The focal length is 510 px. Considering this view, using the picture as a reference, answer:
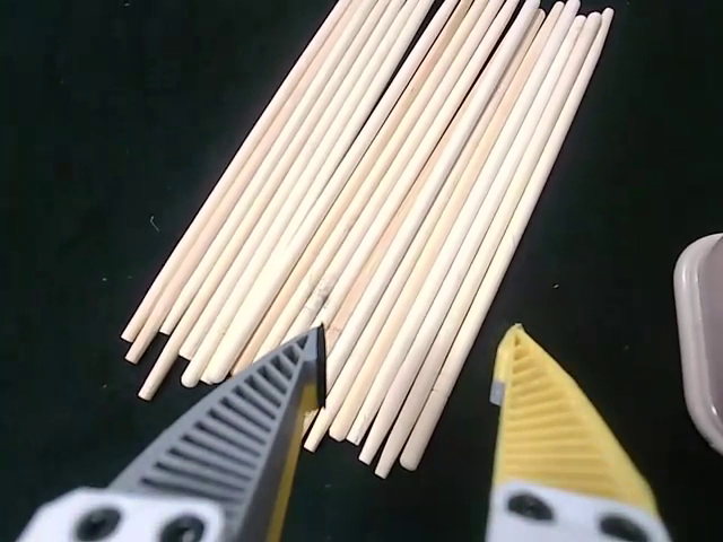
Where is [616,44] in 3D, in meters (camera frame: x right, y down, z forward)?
(0.105, -0.086, 0.201)

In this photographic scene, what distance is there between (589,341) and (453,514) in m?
0.067

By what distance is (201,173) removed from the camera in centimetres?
19.6

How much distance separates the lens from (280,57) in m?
0.216

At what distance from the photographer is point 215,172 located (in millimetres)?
196

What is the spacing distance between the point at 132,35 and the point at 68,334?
13.5 cm

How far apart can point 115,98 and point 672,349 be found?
22.5 centimetres

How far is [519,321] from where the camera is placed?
0.539ft

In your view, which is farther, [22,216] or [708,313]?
[22,216]

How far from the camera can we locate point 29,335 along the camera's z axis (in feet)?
0.584

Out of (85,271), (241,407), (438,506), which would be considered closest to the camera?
(241,407)

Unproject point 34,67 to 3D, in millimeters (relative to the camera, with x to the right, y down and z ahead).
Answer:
(-138, -87, 226)

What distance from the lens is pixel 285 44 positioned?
218mm

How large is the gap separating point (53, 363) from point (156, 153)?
8.6 centimetres

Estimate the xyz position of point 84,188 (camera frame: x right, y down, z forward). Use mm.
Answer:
(-102, -30, 199)

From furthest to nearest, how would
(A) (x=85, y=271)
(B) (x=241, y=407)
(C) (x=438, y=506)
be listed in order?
(A) (x=85, y=271)
(C) (x=438, y=506)
(B) (x=241, y=407)

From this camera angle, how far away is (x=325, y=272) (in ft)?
0.570

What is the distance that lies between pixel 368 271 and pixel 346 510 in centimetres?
7.3

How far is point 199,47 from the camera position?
0.221 m

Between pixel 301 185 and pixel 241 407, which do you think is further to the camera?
pixel 301 185

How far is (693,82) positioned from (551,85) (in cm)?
5.3

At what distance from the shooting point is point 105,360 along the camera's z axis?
172 mm

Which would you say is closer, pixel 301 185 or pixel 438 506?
pixel 438 506
